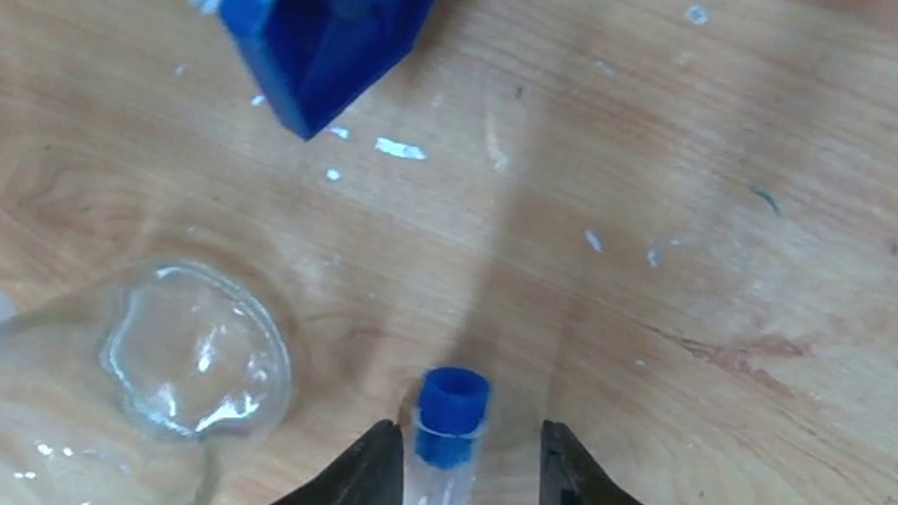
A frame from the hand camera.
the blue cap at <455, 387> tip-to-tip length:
2 centimeters.
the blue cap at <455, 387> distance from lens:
15 centimeters.
